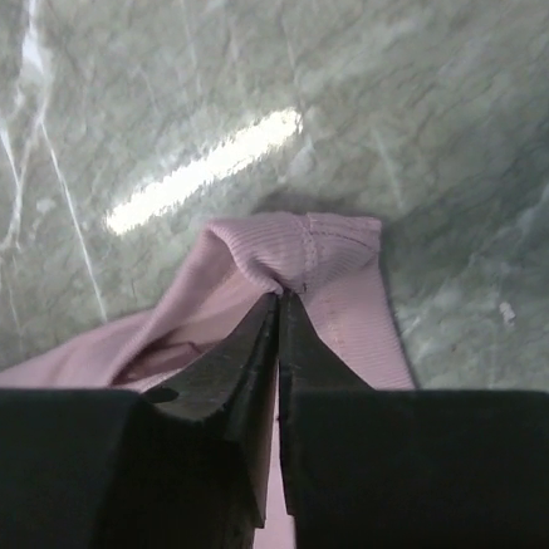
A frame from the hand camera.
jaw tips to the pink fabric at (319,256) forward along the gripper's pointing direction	1.9 cm
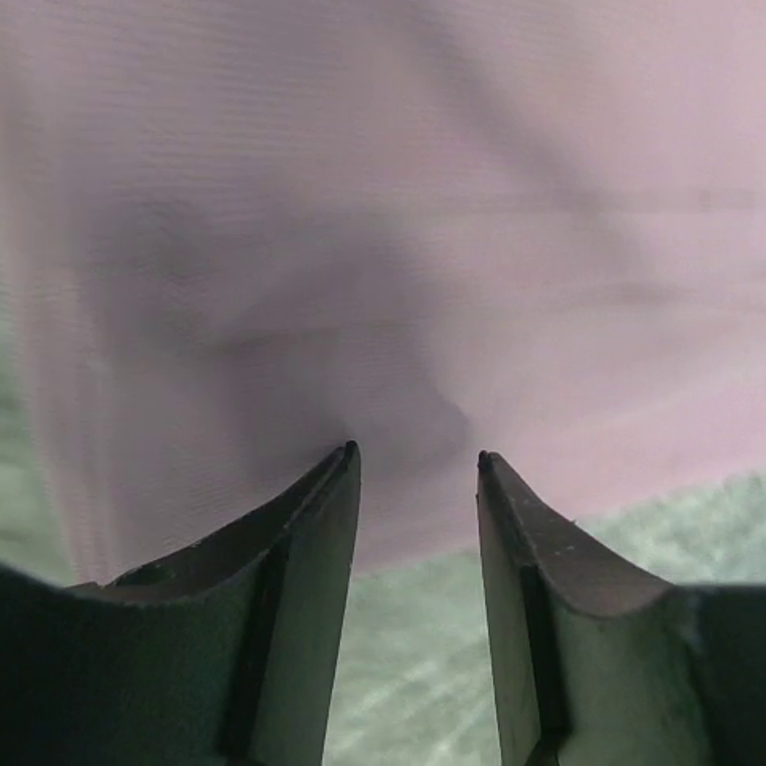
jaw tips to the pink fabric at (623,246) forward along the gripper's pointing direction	4.5 cm
